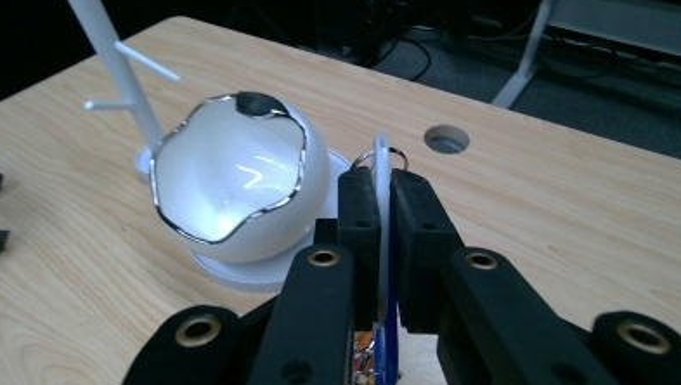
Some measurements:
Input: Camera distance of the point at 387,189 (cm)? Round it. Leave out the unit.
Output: 10
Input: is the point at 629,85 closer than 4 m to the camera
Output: Yep.
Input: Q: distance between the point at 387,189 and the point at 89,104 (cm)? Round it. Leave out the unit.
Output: 30
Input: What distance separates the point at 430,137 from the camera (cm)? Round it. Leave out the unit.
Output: 43
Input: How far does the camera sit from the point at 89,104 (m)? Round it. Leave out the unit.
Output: 0.30
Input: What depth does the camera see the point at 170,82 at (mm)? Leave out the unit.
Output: 525
